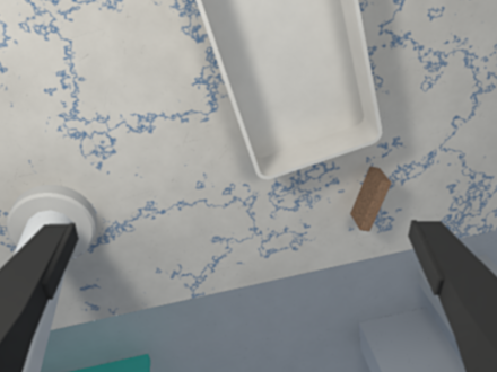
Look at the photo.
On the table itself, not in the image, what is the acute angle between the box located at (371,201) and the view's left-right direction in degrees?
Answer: 75
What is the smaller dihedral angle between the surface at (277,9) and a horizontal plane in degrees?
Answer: 0
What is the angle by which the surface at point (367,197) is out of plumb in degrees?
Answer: 1
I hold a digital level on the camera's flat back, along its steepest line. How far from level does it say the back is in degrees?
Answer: 31
